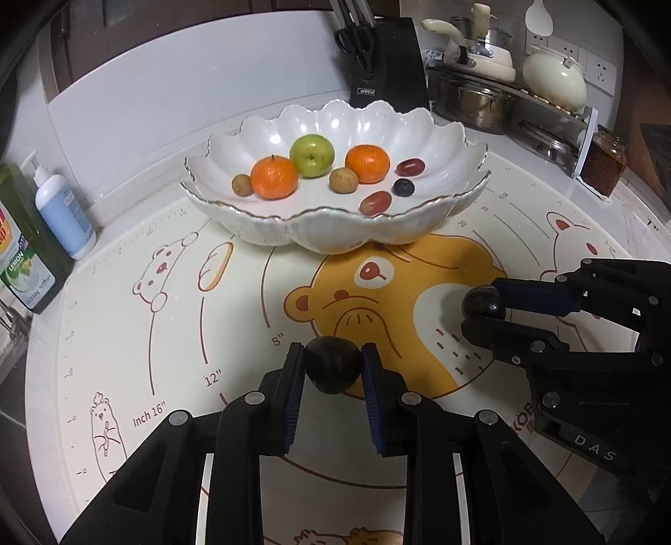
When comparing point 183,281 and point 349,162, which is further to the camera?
point 349,162

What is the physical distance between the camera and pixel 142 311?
7.04 inches

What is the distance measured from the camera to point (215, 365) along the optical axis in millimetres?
149

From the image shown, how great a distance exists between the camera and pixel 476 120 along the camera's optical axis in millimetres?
409

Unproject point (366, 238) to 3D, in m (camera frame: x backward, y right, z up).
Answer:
(-0.151, 0.020, 0.028)

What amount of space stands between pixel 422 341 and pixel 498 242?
0.438 ft

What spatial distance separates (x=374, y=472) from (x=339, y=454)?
2.1cm

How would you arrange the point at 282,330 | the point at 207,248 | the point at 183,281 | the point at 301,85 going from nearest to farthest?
the point at 282,330, the point at 183,281, the point at 207,248, the point at 301,85

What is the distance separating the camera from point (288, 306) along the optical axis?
0.175m

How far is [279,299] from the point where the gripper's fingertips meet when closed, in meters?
0.065

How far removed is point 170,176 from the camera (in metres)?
0.325

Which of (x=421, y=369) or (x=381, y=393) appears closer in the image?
(x=381, y=393)

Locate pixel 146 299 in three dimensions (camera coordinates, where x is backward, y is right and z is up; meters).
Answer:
(-0.186, -0.166, -0.014)

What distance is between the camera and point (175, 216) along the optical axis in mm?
265

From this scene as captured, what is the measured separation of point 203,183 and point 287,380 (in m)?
0.198

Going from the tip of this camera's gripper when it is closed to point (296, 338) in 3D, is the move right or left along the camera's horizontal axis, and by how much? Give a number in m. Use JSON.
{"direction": "left", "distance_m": 0.023}

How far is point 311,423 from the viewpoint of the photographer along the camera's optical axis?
0.126 m

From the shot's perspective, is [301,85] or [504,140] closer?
[301,85]

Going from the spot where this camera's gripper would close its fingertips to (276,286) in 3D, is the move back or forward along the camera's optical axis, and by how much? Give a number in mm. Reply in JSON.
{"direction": "forward", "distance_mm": 56}

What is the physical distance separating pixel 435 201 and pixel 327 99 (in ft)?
1.428

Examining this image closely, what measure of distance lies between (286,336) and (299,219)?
7.5cm

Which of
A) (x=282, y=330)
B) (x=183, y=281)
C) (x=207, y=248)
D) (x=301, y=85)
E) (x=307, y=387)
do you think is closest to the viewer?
(x=307, y=387)

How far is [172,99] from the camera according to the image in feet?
0.839

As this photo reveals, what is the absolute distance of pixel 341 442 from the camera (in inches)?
4.64

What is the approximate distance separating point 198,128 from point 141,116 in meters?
0.104

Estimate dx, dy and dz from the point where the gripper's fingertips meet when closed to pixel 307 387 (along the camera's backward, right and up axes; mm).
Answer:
(-8, -14, -24)

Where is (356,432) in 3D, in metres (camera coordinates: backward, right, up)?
(-0.121, 0.013, -0.079)
